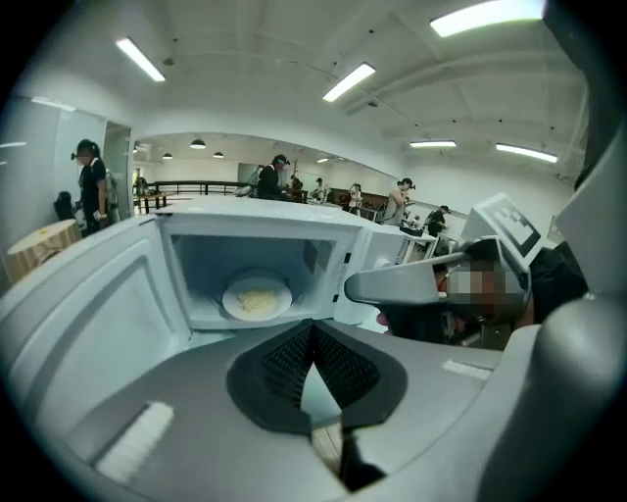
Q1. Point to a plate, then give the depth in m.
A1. (257, 297), 0.30 m

